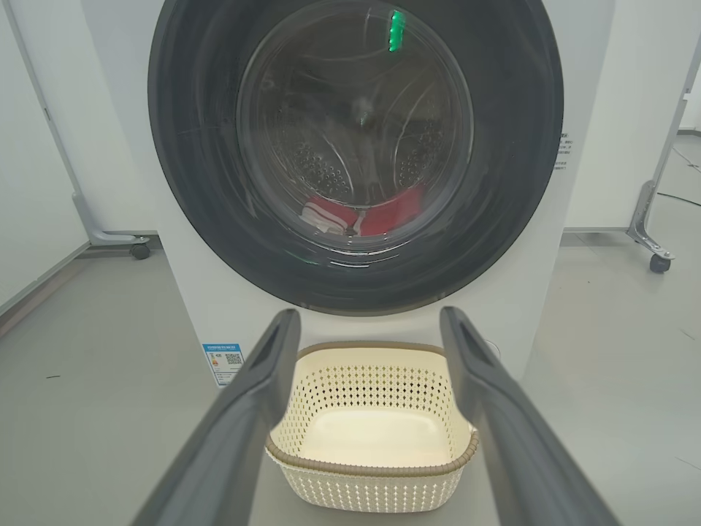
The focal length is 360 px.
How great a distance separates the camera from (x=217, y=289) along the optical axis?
0.58 m

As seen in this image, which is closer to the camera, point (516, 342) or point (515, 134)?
point (515, 134)

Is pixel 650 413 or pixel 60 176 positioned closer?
pixel 650 413

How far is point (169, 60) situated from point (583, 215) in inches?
47.75

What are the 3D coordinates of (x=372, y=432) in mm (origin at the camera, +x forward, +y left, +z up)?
(613, -40, -301)

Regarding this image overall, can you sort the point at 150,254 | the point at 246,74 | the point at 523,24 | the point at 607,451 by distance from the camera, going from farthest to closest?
1. the point at 150,254
2. the point at 607,451
3. the point at 246,74
4. the point at 523,24

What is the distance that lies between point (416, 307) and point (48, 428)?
733 mm

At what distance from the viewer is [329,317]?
593 mm

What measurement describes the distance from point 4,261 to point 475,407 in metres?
1.26

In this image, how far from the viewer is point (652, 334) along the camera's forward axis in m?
0.80

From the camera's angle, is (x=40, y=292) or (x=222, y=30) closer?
(x=222, y=30)

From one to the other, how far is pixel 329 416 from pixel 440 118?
521mm

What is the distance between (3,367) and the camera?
2.709ft

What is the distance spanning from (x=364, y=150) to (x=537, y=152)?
0.778 ft

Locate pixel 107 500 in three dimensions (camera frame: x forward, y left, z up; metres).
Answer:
(0.539, 0.380, -0.371)

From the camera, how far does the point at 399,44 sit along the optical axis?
0.42 metres

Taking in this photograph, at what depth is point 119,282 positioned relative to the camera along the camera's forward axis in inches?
45.54

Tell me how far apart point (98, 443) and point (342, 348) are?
1.567 feet

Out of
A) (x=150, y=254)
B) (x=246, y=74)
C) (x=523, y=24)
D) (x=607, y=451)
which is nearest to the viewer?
(x=523, y=24)

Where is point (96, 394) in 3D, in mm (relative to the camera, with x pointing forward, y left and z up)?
(741, 529, -274)

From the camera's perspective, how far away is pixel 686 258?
110.1 centimetres

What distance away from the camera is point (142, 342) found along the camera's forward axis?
0.89 meters

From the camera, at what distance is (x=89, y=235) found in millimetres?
1229
